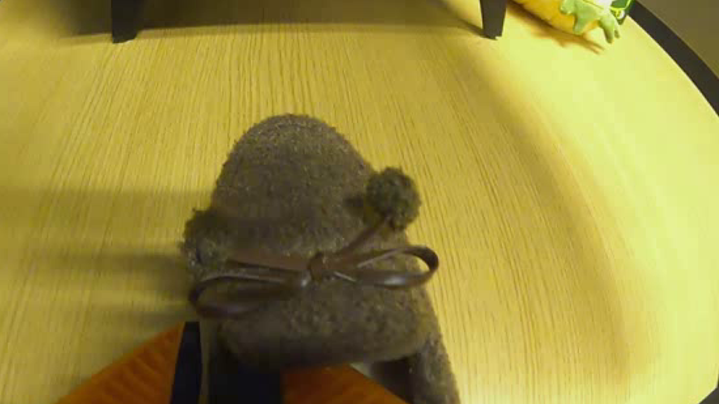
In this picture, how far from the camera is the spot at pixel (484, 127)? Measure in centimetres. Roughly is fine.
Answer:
Roughly 28 cm
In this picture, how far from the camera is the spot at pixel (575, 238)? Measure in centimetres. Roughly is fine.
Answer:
Roughly 24 cm
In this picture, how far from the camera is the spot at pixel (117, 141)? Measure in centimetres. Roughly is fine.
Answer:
Roughly 21 cm
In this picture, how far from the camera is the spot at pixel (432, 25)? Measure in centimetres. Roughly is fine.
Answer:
Roughly 36 cm
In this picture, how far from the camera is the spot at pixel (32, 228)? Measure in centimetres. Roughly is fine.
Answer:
Roughly 17 cm
